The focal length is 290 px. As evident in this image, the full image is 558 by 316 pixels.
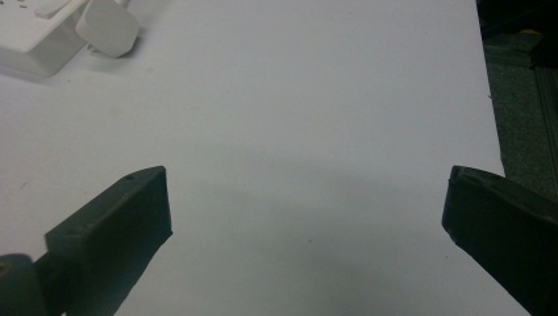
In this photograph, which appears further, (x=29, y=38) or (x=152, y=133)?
(x=29, y=38)

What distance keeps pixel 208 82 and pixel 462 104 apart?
18.6 centimetres

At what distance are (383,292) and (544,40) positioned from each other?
1.336 m

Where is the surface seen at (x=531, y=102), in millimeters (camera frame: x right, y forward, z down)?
(832, 936, -183)

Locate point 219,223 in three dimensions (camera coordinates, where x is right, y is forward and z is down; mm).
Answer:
(-33, 160, 37)

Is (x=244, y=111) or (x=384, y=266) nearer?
(x=384, y=266)

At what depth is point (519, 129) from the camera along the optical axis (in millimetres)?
883

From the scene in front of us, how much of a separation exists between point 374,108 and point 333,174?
62mm

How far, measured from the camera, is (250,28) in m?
0.256

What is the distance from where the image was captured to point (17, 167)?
0.602 feet

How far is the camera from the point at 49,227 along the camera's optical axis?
160mm

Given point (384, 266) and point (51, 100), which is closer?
point (384, 266)

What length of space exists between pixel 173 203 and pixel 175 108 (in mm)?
75

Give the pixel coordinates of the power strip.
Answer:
(36,30)

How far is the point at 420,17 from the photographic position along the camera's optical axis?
25.6 centimetres

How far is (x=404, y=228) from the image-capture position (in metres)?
0.155

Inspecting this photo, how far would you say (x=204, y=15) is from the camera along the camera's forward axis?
10.58 inches

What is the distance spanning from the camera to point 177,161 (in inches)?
7.18
